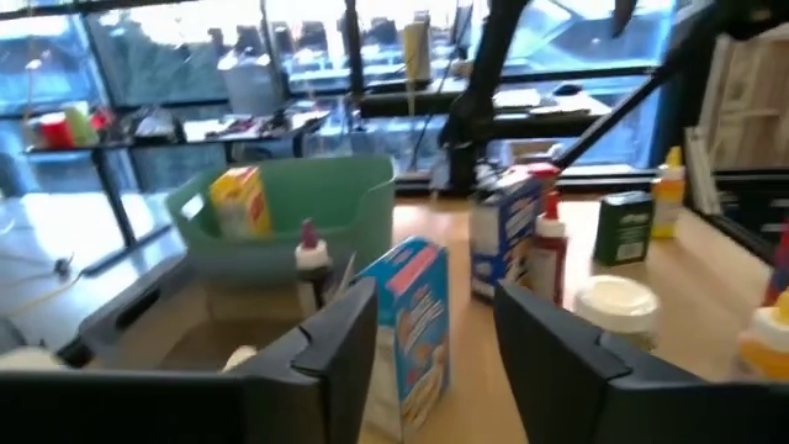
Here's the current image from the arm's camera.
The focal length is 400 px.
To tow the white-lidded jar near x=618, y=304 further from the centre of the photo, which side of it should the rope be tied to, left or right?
right

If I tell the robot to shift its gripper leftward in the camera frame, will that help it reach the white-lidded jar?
no

